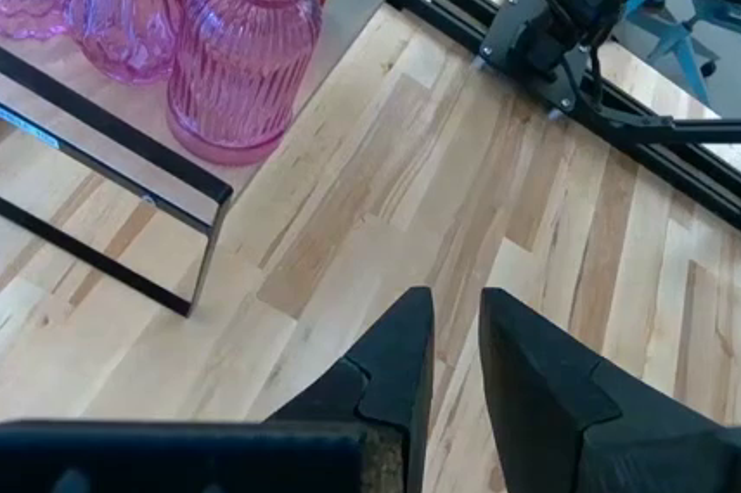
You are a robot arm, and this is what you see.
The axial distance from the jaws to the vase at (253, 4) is 14.6 centimeters.
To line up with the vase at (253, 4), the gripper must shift left.
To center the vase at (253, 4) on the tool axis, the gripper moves 7.5 centimeters to the left and 5.9 centimeters up.
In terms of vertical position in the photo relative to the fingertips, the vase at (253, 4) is further up.
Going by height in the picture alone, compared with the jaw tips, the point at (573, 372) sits lower.
